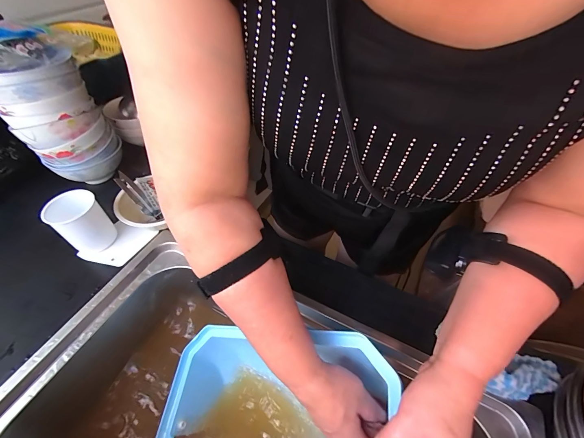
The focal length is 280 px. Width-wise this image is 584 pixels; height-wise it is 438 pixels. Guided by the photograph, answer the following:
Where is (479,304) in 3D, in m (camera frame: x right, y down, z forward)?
(0.179, 0.081, 0.268)

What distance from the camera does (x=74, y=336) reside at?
0.374 metres

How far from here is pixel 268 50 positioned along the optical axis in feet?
0.580

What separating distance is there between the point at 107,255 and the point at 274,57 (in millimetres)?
426

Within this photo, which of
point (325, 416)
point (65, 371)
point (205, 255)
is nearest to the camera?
point (205, 255)

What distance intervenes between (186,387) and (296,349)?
27.0 centimetres

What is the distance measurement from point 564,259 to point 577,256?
1.1 cm

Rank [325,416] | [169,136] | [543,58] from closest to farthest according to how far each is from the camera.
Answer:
[543,58] → [169,136] → [325,416]

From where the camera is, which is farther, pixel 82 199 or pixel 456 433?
pixel 82 199

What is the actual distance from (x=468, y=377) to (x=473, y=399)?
19mm

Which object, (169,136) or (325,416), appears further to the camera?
(325,416)

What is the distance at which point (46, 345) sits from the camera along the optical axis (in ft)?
1.169

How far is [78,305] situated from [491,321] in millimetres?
502

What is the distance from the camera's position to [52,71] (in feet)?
1.331

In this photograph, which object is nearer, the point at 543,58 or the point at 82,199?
the point at 543,58

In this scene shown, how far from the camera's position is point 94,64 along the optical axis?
1.710 feet

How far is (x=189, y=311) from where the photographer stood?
519mm

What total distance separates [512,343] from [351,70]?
274 millimetres

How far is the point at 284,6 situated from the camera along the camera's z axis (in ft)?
0.501

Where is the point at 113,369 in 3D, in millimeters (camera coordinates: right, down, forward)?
(-278, 233, 437)

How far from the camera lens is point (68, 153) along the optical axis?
0.464 meters

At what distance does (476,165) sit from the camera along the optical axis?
19.7cm

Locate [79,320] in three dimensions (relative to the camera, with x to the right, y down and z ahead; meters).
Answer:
(-0.288, 0.137, 0.381)
